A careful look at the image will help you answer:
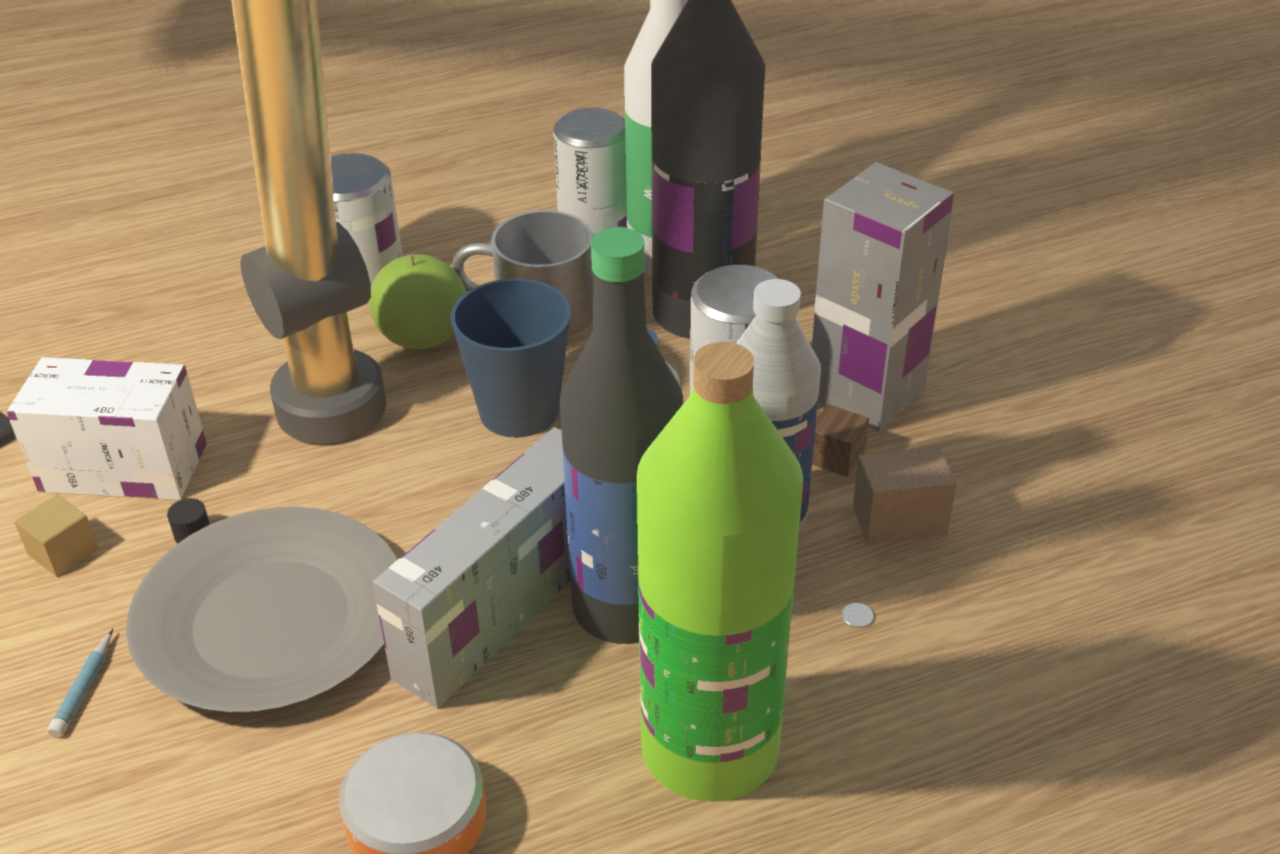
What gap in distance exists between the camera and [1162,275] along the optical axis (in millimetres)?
1304

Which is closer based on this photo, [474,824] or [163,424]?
[474,824]

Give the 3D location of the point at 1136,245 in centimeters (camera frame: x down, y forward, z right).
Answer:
(-16.7, 134.0, 45.6)

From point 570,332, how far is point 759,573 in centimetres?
51.7

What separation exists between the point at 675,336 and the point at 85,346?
1.651 feet

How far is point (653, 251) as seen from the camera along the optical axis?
48.07 inches

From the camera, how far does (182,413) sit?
1.094 m

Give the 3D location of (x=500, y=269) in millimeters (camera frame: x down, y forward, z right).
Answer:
(-131, 1214, -116)

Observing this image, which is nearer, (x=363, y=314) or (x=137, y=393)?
(x=137, y=393)

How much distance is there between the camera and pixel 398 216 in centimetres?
139.0

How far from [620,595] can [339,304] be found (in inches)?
12.46

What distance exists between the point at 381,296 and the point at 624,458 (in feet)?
1.296

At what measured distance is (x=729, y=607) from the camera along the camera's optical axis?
77.7 cm

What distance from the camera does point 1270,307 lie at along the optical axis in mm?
1267

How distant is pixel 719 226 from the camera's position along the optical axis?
1.166 m

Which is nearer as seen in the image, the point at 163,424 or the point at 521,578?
the point at 521,578

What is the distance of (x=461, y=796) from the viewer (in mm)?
857
